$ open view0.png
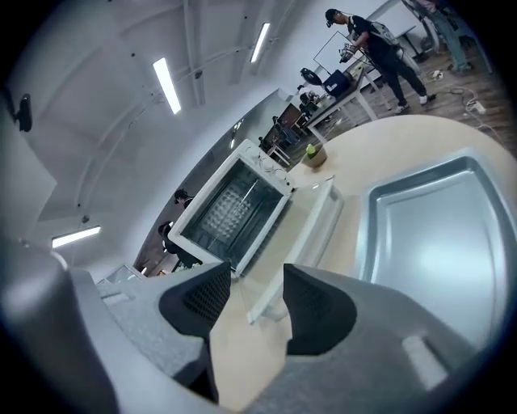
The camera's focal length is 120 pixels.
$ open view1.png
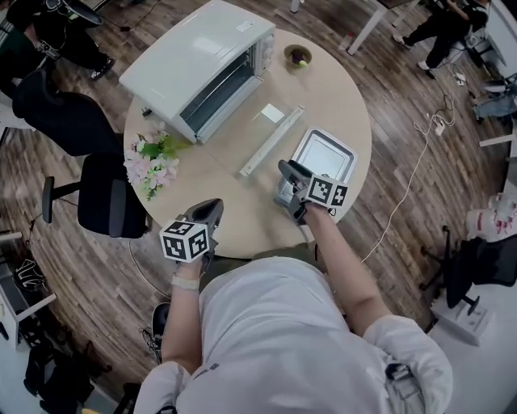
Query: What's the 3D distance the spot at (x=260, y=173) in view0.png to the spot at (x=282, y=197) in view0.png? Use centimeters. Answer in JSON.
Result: {"value_cm": 12.3}
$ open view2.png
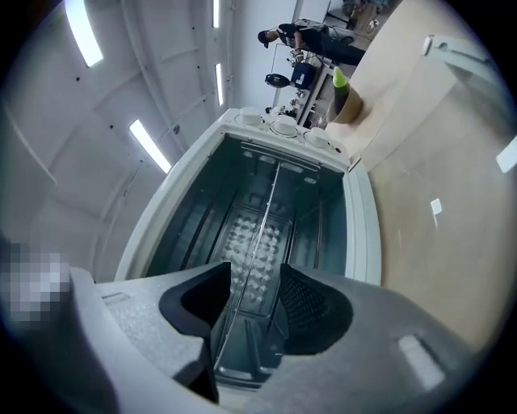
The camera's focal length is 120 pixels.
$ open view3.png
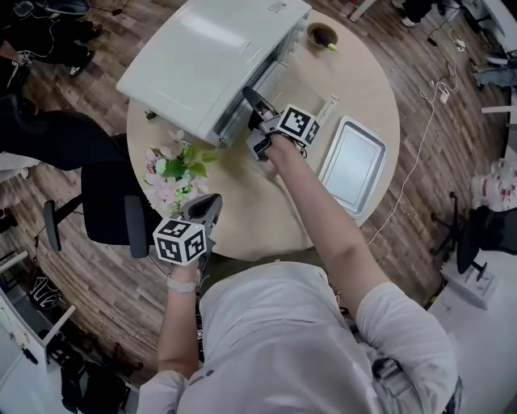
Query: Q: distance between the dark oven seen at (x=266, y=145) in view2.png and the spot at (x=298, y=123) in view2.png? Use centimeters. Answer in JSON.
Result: {"value_cm": 141.7}
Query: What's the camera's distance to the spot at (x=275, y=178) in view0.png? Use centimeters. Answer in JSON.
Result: {"value_cm": 43.4}
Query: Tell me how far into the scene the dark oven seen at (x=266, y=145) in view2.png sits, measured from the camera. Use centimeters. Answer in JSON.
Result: {"value_cm": 18.7}
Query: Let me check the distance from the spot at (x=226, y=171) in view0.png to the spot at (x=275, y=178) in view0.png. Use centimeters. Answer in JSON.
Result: {"value_cm": 17.6}
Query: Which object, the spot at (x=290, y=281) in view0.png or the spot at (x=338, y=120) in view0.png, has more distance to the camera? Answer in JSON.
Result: {"value": "spot at (x=338, y=120) in view0.png"}
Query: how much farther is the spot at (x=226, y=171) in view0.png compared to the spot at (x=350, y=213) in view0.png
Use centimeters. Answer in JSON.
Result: {"value_cm": 18.6}
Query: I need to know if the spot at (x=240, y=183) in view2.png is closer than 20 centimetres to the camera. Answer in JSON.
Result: {"value": false}
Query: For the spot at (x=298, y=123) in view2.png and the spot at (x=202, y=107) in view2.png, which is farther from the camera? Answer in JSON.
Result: {"value": "spot at (x=202, y=107) in view2.png"}
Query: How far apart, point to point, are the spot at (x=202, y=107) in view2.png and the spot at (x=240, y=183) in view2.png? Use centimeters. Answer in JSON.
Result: {"value_cm": 434.6}
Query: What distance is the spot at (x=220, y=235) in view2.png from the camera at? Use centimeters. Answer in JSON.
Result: {"value_cm": 33.8}
